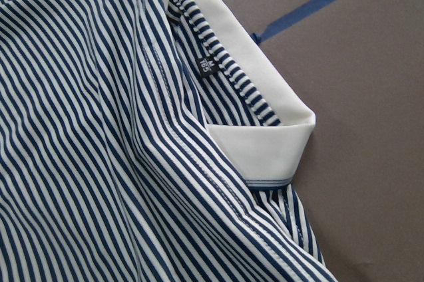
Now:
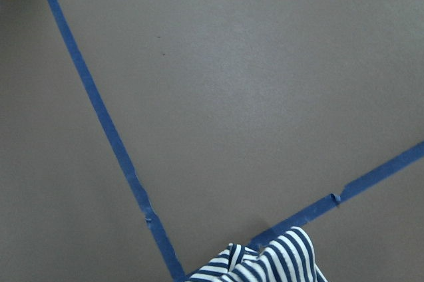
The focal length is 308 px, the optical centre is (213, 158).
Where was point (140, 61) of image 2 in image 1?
out of view
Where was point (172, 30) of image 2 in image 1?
out of view
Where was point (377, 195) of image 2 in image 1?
[298, 32]
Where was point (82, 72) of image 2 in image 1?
out of view
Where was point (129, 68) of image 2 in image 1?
out of view
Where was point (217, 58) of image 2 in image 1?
out of view
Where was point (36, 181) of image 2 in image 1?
out of view
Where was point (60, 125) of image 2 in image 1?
out of view
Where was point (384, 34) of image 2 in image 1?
out of view
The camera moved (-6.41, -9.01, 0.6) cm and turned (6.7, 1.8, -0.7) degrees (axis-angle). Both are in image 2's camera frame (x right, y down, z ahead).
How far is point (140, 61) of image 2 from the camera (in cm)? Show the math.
In image 1: out of view, so can't triangulate
Depth ≈ 28.8 cm
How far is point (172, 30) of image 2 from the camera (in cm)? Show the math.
In image 1: out of view, so can't triangulate
Depth ≈ 29.5 cm
